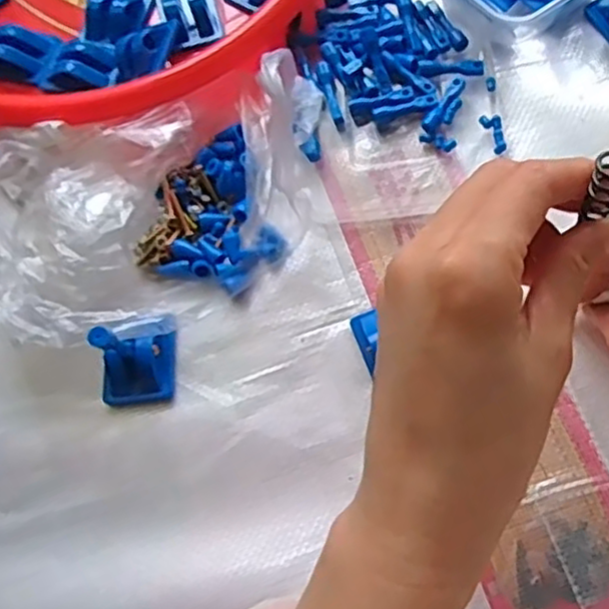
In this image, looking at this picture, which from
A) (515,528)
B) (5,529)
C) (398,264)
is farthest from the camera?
(5,529)

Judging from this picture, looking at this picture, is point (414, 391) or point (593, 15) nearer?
point (414, 391)

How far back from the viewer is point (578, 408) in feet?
1.028

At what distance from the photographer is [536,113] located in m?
0.372

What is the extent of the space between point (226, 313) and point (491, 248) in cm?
20.5

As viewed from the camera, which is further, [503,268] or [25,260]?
[25,260]

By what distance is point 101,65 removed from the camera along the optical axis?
1.413ft

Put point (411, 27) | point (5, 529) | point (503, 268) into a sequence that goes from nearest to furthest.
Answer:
point (503, 268), point (5, 529), point (411, 27)

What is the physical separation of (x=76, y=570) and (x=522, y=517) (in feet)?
0.680

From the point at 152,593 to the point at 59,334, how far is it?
0.129 metres

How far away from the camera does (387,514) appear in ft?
0.693

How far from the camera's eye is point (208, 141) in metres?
0.403

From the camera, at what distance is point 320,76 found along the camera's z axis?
1.318 feet

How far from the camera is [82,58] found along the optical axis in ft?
1.413

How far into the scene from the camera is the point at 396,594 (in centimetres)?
20.4

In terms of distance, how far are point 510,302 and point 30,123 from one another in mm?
313

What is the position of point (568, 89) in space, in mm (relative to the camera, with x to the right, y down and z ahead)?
(151, -123, 375)

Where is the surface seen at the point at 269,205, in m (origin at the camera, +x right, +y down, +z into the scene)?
(-0.015, -0.053, 0.386)

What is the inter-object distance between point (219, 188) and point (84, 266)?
80mm

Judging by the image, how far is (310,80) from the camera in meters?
0.399

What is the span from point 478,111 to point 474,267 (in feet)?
0.730

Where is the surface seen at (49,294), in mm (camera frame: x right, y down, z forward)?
(-118, -4, 365)

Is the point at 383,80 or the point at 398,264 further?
the point at 383,80
